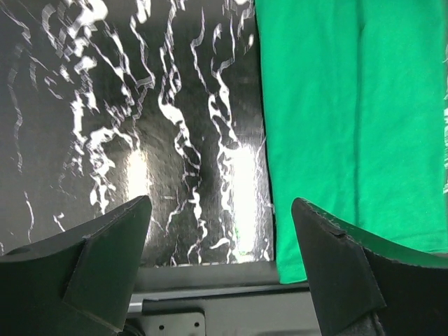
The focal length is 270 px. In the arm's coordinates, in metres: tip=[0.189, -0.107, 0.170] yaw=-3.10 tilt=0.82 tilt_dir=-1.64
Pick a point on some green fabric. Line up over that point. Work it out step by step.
Green fabric: at (353, 68)
Where the gripper would land: (205, 179)
Error right in the image ≈ 0.173 m
Error up in the image ≈ 0.133 m
Image right, in the arm's axes = (cos(yaw), sin(yaw)) = (cos(-3.10), sin(-3.10)) = (-0.999, -0.042)
Image up, in the arm's axes = (-sin(yaw), cos(yaw)) = (0.042, -0.999)
Move = error right × image right + error up × image up = 0.173 × (-0.999, -0.042) + 0.133 × (0.042, -0.999) = (-0.167, -0.140) m
Goal = tip + move = (0.189, -0.107) + (-0.167, -0.140) = (0.022, -0.247) m
Distance to move = √((-0.167)² + (-0.140)²) = 0.218 m
Already lined up (within 0.02 m)? 0.218 ≥ 0.02, so no
